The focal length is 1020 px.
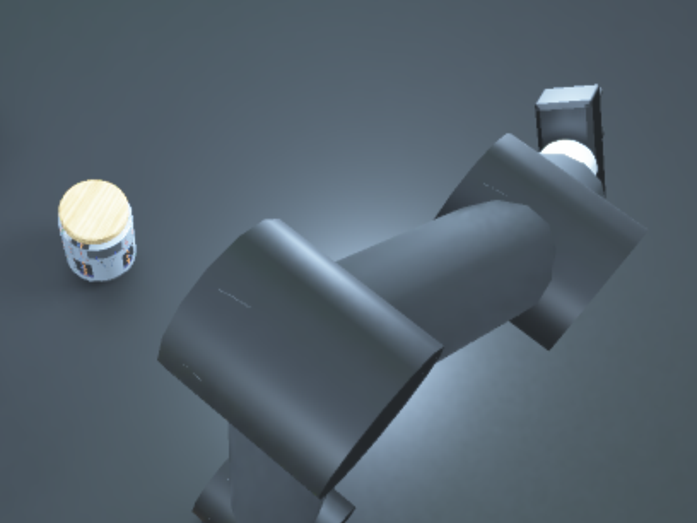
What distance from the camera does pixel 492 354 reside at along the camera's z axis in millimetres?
1232

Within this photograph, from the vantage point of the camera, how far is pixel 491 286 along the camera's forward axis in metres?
0.65

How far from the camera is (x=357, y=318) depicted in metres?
0.54

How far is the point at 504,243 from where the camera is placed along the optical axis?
0.67 meters

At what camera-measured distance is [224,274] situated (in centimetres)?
53.3

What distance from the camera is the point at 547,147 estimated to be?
34.23 inches

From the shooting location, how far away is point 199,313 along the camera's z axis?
1.744 ft
